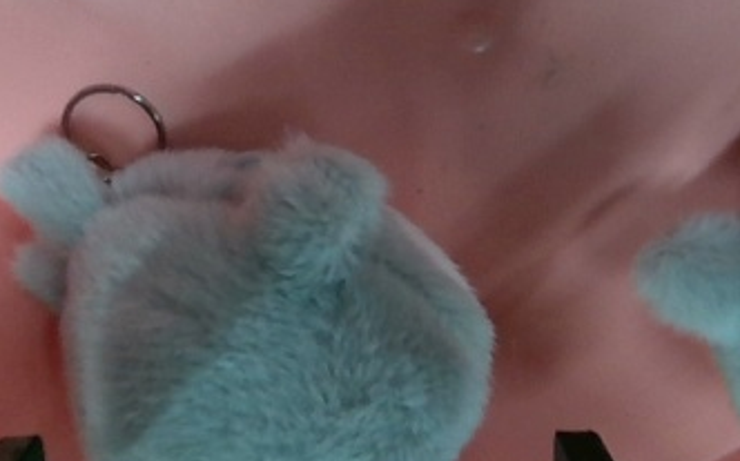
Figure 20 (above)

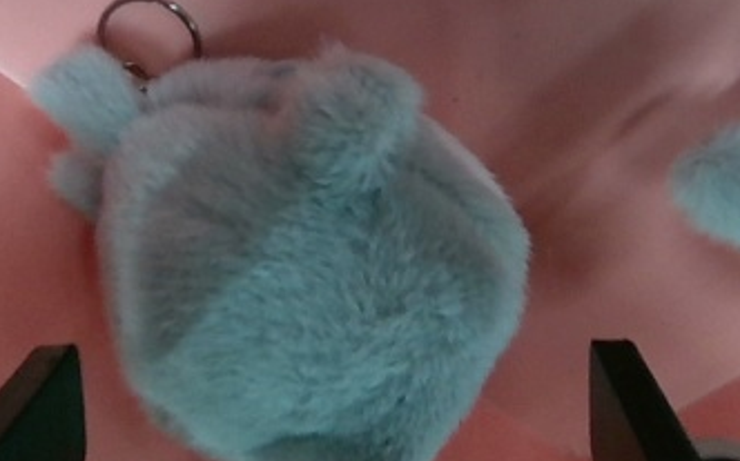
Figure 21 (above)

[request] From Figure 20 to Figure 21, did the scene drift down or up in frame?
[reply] Up
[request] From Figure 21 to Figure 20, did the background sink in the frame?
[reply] Yes
